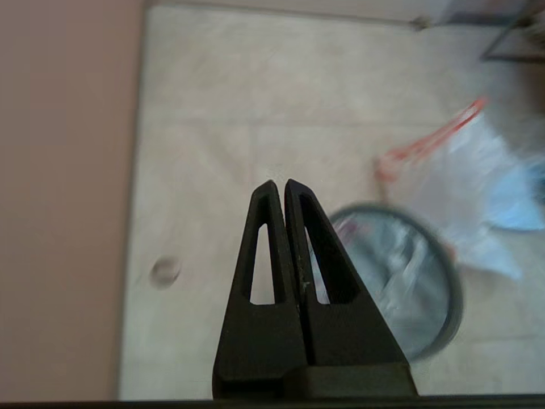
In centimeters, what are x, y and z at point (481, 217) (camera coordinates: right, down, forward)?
(45.9, 2.9, 84.3)

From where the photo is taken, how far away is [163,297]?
2.533 ft

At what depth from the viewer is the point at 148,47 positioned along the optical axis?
112.1cm

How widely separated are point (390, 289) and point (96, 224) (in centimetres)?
55.1

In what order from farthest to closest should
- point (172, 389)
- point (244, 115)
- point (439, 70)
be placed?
point (439, 70) → point (244, 115) → point (172, 389)

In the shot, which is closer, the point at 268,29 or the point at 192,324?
the point at 192,324

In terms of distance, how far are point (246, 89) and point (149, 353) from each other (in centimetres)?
77.3

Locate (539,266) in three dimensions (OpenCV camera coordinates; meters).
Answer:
(0.668, 0.156, 0.967)

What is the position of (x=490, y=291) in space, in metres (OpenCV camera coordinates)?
(0.521, 0.208, 0.914)

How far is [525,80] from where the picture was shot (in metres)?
1.36

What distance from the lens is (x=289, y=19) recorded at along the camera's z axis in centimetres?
131.6

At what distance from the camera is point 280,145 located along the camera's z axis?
1034mm

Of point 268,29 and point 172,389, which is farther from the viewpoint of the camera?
point 268,29

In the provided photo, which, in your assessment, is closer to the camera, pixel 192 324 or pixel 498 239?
pixel 192 324

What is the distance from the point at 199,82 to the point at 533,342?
3.549 ft

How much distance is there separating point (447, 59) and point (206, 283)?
116.6cm

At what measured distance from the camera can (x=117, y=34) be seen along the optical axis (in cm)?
86.8

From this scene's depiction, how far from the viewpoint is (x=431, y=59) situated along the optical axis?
1343 millimetres

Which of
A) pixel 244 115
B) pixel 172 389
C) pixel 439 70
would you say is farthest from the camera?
pixel 439 70

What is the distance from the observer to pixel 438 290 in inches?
24.25

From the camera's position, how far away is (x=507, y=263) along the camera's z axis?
0.86 m

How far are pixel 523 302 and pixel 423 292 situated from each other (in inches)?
17.72

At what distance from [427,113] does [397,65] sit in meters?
0.22
